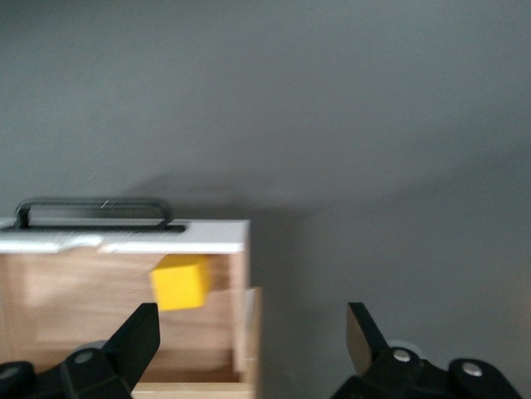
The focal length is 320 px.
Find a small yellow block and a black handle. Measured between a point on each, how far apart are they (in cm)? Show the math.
Small yellow block: pixel (181, 276), depth ≈ 33.5 cm
Black handle: pixel (22, 220), depth ≈ 35.0 cm
Offset across the image ≈ 18.8 cm
Depth offset = 35.0 − 33.5 = 1.5 cm
Distance = √(offset across the image² + depth offset²) = √(18.8² + 1.5²) = 18.9 cm
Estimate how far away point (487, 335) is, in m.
0.56
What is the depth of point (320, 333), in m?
0.55
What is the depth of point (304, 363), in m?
0.57
